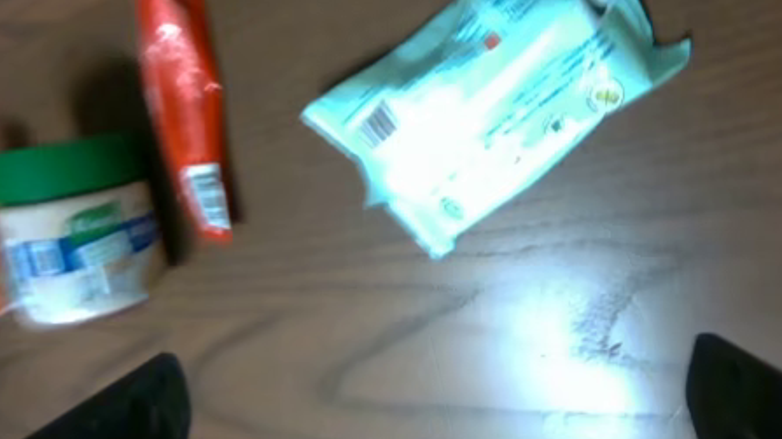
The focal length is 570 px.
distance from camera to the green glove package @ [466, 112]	8.6 inches
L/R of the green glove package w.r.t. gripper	right
